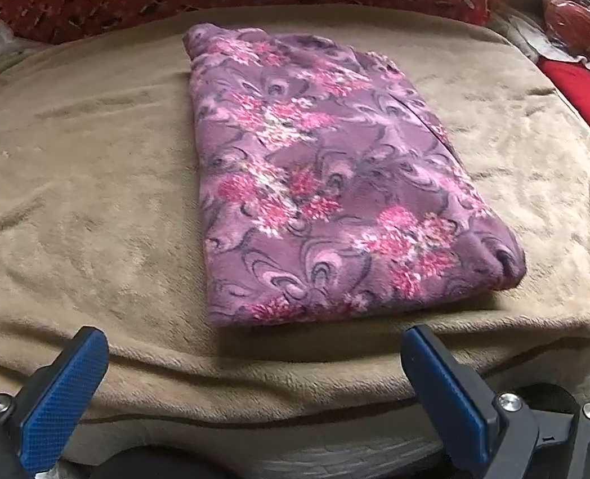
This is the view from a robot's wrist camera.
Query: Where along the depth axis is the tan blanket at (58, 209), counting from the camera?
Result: roughly 23.2 centimeters
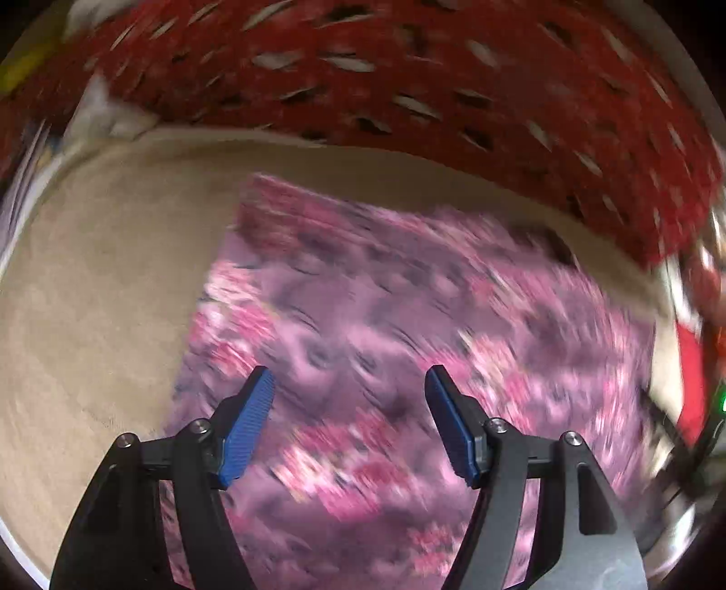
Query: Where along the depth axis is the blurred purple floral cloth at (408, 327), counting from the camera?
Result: roughly 13.7 centimeters
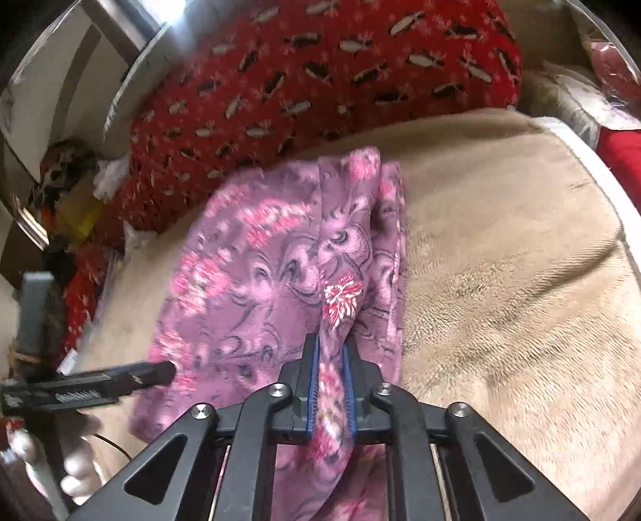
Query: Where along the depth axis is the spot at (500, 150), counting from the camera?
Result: roughly 16.1 centimeters
